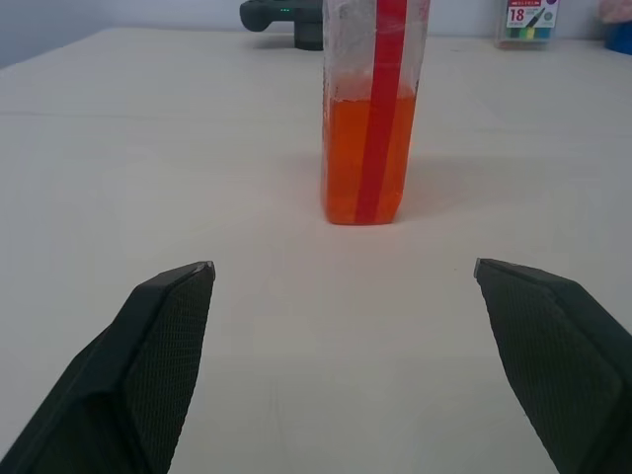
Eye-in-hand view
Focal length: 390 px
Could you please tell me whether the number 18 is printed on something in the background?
Yes, the number 18 is printed on a package near the top right.
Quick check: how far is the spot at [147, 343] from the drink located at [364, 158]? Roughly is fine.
15 centimeters
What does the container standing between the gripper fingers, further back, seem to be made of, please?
Clear plastic or glass
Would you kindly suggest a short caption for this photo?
Gripper facing a container on a pale table
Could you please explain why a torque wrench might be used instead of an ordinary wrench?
A torque wrench lets you tighten a bolt to a specific torque, which helps avoid making it too loose or too tight.
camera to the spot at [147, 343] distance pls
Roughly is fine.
6 centimeters
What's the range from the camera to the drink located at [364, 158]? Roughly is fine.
19 centimeters
